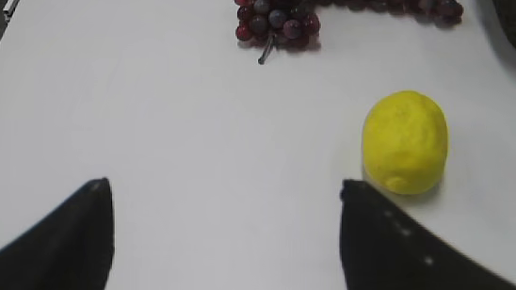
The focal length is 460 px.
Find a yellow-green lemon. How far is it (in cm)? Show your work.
Position in the image: (403, 140)
Opposite edges: (405, 90), (405, 197)
Size in the image = 197 - 90 = 107 px
Physical size ≈ 7.3 cm
Depth = focal length * physical size / size in the image = 460 * 7.3 / 107 = 31.4 cm
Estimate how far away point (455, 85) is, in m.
0.396
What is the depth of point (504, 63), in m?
0.406
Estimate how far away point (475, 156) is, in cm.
35.4
